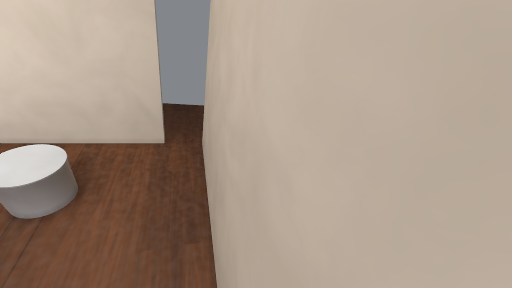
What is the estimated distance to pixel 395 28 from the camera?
6.62 inches

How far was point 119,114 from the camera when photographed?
5.465ft

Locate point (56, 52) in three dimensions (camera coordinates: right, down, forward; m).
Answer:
(-1.268, -0.582, 1.325)

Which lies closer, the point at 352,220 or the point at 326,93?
the point at 352,220

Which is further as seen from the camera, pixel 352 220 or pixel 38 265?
pixel 38 265

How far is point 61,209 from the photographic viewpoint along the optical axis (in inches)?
49.78

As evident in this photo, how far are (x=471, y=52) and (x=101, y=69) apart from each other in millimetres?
1844

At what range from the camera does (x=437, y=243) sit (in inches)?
5.53

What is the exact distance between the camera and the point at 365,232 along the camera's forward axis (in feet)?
0.65

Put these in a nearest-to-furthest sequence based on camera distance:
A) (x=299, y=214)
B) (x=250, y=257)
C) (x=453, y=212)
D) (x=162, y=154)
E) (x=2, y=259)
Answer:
(x=453, y=212)
(x=299, y=214)
(x=250, y=257)
(x=2, y=259)
(x=162, y=154)

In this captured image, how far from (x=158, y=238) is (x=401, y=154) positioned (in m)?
1.40

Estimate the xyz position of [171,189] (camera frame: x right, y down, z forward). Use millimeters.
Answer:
(-624, 336, 1538)

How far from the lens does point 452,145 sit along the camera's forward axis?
13.3cm

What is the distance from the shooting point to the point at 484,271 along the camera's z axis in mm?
118

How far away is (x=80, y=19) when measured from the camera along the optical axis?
4.130 feet

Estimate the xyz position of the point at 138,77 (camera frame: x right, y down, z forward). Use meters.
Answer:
(-0.866, -0.490, 1.537)

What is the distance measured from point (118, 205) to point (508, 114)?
1669mm

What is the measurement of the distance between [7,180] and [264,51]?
57.43 inches

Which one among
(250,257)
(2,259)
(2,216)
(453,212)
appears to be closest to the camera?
(453,212)

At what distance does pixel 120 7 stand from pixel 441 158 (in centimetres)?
170.3

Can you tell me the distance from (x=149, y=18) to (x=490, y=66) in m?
1.66

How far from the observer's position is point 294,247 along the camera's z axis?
0.32 m
